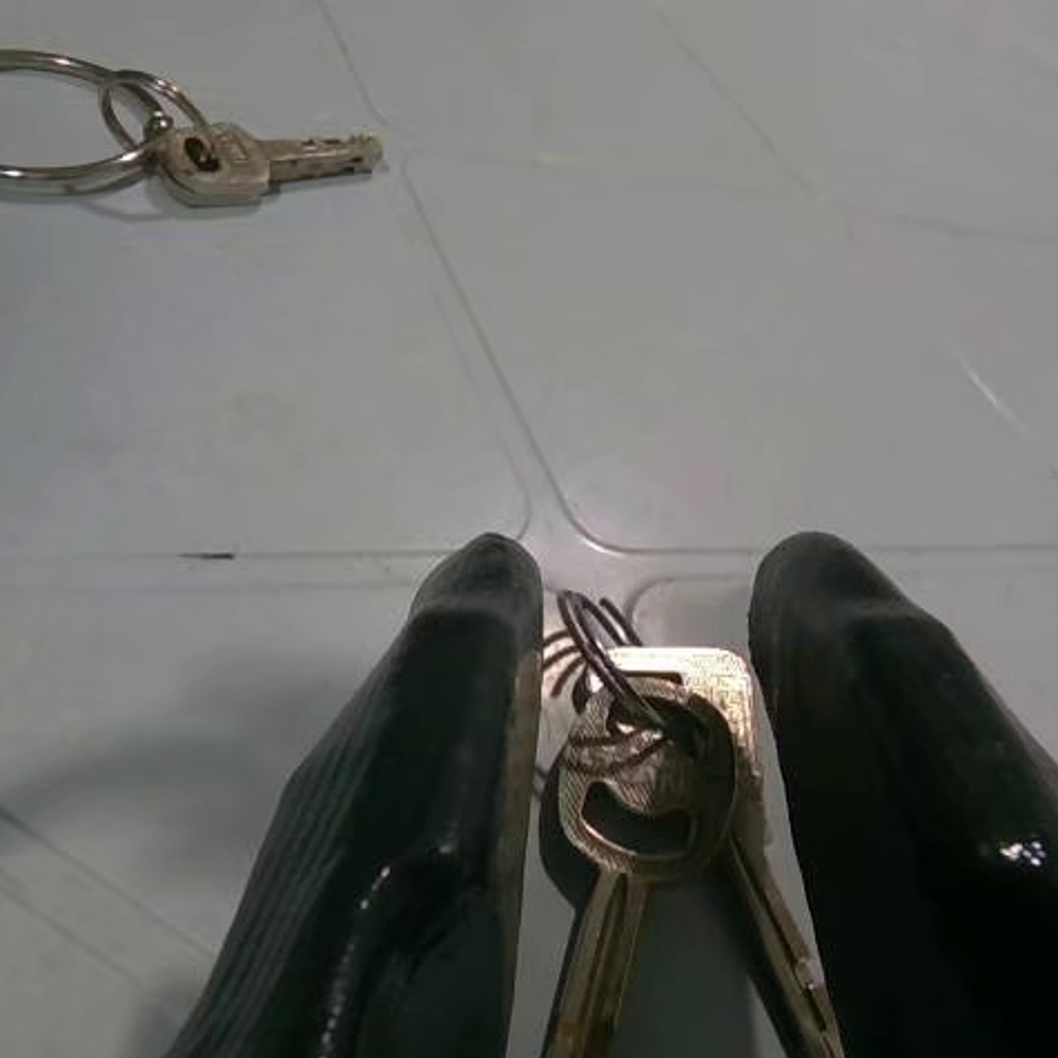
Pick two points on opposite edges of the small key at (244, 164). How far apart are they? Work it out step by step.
Real size ≈ 4.2 cm
Opposite edges: (161, 164), (375, 164)
Apparent size = 375 - 161 = 214 px
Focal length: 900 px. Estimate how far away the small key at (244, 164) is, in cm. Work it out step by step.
Distance from the camera = focal length * real size / apparent size = 900 * 4.2 / 214 = 17.7 cm
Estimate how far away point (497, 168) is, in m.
0.20
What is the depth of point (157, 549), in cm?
11.7
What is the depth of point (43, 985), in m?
0.09
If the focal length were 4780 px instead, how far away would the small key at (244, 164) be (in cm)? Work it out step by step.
Distance from the camera = focal length * real size / apparent size = 4780 * 4.2 / 214 = 93.8 cm
